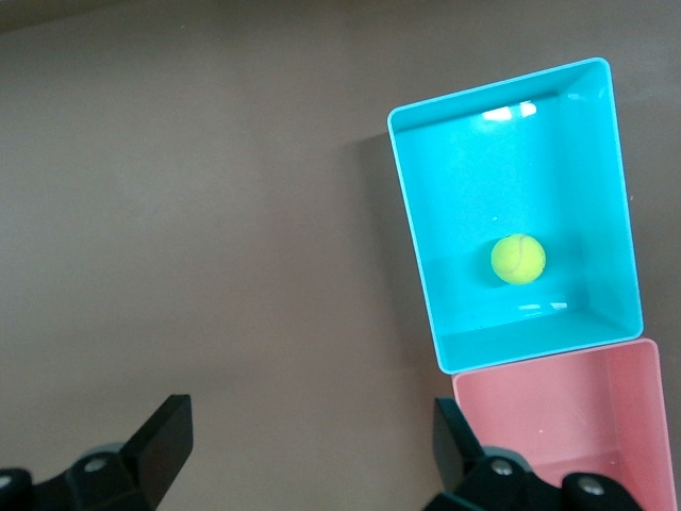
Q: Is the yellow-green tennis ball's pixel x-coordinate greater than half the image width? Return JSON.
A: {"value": "yes"}
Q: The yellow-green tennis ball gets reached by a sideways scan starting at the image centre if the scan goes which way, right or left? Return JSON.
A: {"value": "right"}
